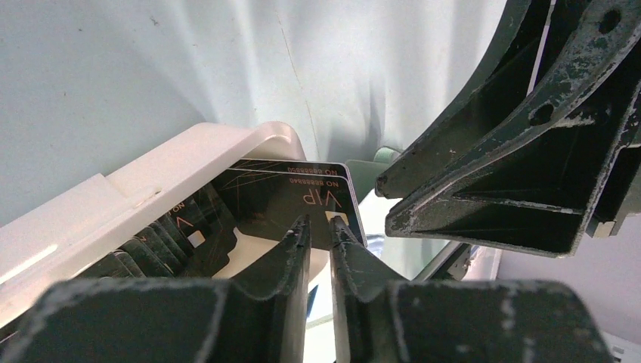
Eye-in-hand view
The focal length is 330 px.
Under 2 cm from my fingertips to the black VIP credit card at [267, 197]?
no
